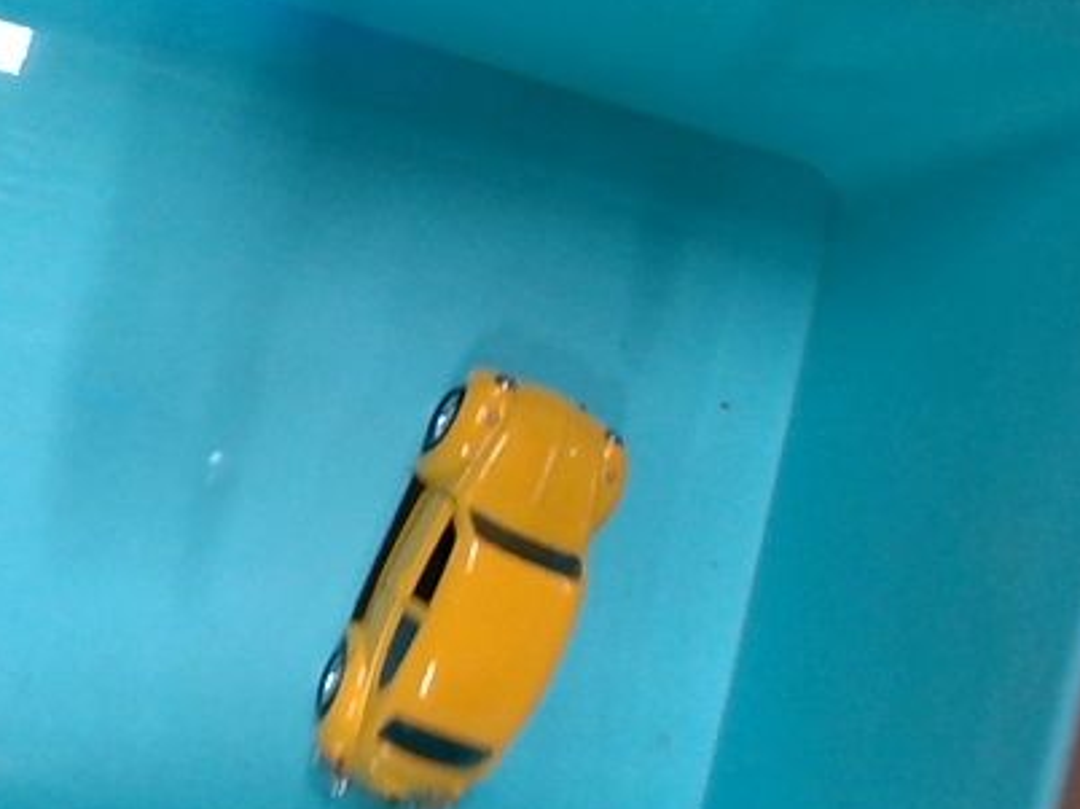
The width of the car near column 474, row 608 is 5.2 centimeters.
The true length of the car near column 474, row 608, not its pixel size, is 11.0 centimeters.
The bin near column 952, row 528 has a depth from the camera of 23.5 centimeters.
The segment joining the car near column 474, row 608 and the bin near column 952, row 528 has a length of 11.0 centimeters.
